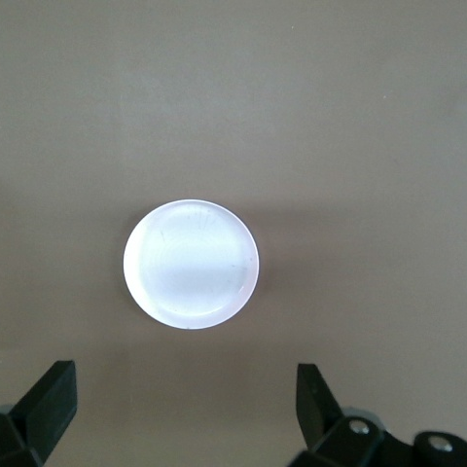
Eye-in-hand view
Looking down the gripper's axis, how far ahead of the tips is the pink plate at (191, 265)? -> 0.367 m forward.
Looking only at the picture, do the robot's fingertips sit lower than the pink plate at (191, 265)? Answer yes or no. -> Yes.
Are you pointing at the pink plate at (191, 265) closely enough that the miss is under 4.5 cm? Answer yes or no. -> yes
